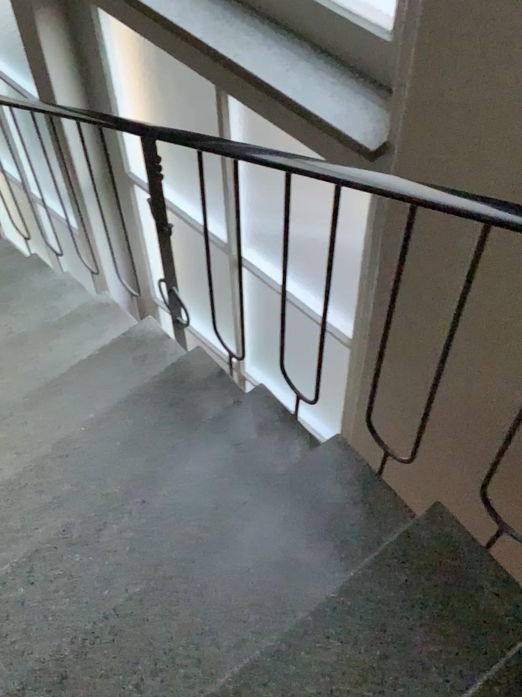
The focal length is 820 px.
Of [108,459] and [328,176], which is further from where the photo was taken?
[108,459]

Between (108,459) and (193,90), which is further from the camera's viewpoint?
(193,90)

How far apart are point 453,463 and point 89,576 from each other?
3.48 feet

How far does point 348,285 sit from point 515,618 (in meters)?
1.23

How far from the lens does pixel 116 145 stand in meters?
3.12

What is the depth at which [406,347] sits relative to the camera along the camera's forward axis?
2.18m

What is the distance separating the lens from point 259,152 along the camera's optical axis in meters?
2.05

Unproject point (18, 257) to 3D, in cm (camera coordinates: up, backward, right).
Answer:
(43, -393, -115)

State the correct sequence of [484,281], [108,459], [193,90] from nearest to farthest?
1. [484,281]
2. [108,459]
3. [193,90]

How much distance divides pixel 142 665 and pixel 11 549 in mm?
590

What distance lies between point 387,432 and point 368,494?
0.58 meters

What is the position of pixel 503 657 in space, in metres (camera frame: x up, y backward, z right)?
(-0.53, -1.44, 0.42)

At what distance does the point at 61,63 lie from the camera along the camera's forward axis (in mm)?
2977

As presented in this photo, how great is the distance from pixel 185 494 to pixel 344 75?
3.68ft

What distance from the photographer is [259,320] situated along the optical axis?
10.3ft

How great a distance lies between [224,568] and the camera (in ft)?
6.19

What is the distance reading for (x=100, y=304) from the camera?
326cm

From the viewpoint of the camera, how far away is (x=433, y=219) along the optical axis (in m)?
1.81

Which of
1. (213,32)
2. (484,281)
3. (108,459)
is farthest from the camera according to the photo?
(108,459)

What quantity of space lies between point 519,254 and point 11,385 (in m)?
1.90

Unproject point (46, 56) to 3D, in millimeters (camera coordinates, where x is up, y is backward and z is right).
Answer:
(1074, -2981, -791)

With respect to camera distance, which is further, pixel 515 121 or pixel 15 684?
pixel 15 684

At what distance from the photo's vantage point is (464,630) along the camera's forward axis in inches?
62.9
